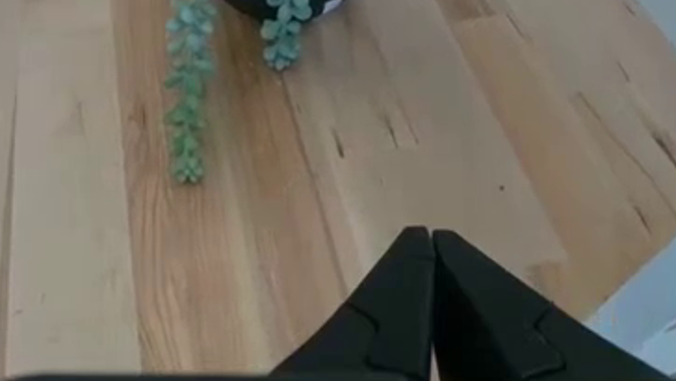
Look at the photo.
How far away does pixel (188, 253) sit from the point where this was shot? In centimetres, please. Roughly is fine. Return JSON. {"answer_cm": 24}
Check which of pixel (21, 12) and pixel (153, 225) is farther from the camera. Return JSON. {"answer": "pixel (21, 12)"}
Tell me the distance between the camera and pixel (181, 296). In centimetres, please. Roughly is fine. Return JSON. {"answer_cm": 24}
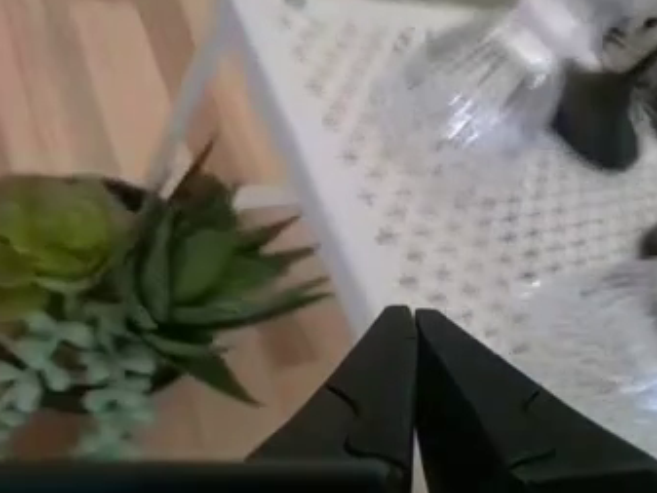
How far away does pixel (361, 221) sit from the point where this was shot? In centimetres, please. Roughly is fine. Return JSON. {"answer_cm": 21}
Check which of pixel (622, 227) and pixel (439, 306) is farther from the camera. Return JSON. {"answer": "pixel (622, 227)"}
Tell me the distance between the camera and pixel (346, 69). In centimetres, please. Roughly is fine. Return JSON. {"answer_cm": 24}
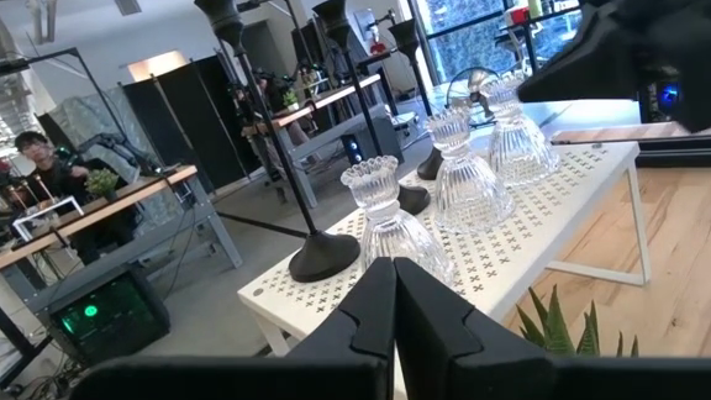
How far away does pixel (509, 194) sit from the point where this was shot? In centimetres, please. Roughly is fine. Return JSON. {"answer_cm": 36}
Check which of pixel (652, 311) and pixel (211, 245) is farther from the camera. Return JSON. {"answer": "pixel (211, 245)"}
Tell me the distance between the camera and pixel (146, 338). In centimetres, please. Roughly is fine. Return JSON. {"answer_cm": 244}
